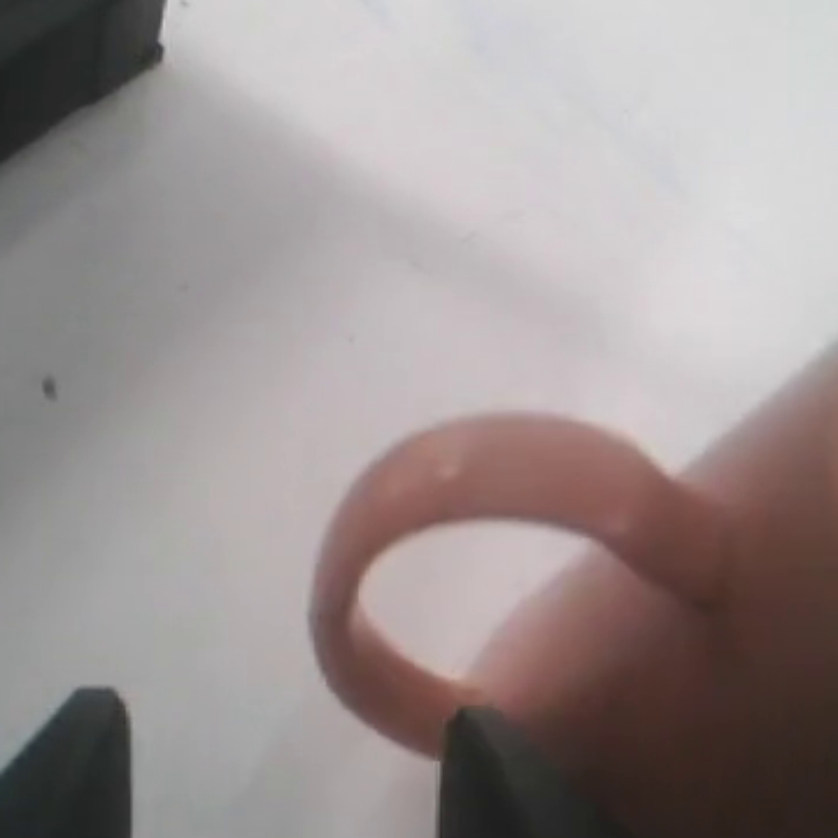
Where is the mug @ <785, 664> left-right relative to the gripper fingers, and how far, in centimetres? Right 3.8 centimetres
